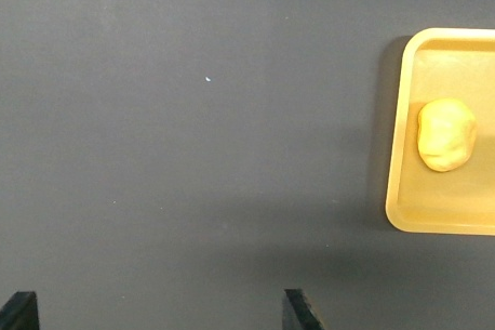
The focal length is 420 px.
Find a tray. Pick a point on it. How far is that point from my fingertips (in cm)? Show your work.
Where the fingertips would meet: at (161, 317), depth ≈ 16.4 cm
Tray: at (479, 67), depth ≈ 54.1 cm
Forward = object depth − fingertip depth = 54.1 − 16.4 = 37.7 cm
Right of the fingertips ≈ 39.0 cm
Down from the fingertips ≈ -18.2 cm
Straight-line distance = √(forward² + right² + down²) = √(37.7² + 39.0² + (-18.2)²) = 57.2 cm
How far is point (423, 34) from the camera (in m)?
0.512
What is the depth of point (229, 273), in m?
0.610
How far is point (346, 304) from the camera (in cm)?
61.1
